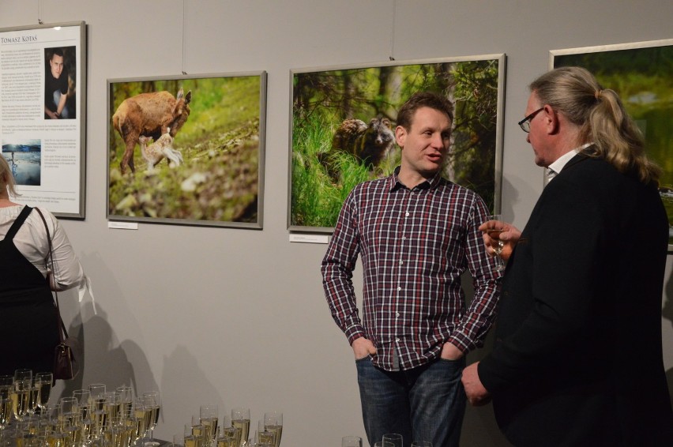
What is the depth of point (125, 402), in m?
2.008
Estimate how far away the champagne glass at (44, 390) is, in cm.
223.0
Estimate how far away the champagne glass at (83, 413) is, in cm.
189.0
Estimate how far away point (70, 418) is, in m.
1.858
